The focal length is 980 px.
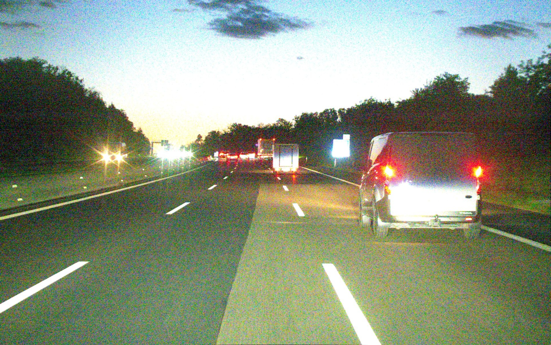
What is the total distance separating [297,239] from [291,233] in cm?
124

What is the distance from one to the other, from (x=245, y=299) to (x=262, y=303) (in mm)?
336

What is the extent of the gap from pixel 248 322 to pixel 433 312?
1.94 metres

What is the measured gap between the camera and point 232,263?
1408cm

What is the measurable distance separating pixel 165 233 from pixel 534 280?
8675 millimetres

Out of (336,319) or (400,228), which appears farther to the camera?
(400,228)

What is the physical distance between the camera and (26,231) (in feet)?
63.0

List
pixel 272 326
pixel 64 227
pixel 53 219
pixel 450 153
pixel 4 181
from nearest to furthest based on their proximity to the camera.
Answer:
pixel 272 326
pixel 450 153
pixel 64 227
pixel 53 219
pixel 4 181

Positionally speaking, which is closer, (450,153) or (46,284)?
(46,284)

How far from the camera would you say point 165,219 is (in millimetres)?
23385

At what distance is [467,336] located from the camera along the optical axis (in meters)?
8.49

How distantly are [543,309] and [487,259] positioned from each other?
5.13 meters

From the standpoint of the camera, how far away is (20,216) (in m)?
23.9

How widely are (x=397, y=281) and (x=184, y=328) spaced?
13.4ft

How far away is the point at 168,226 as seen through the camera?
21241 mm

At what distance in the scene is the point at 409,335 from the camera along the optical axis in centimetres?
856

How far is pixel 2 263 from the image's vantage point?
45.0ft

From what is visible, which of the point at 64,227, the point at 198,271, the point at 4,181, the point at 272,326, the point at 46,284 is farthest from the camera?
the point at 4,181

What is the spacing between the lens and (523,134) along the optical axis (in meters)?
63.4

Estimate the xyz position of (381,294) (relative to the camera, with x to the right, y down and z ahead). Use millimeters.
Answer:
(1218, 1403, 11099)

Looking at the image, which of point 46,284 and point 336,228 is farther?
point 336,228

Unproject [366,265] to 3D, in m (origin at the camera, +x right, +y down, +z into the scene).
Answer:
(1.32, 1.36, 13.99)

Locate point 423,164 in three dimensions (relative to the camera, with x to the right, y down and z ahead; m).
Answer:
(2.46, -0.07, 16.17)
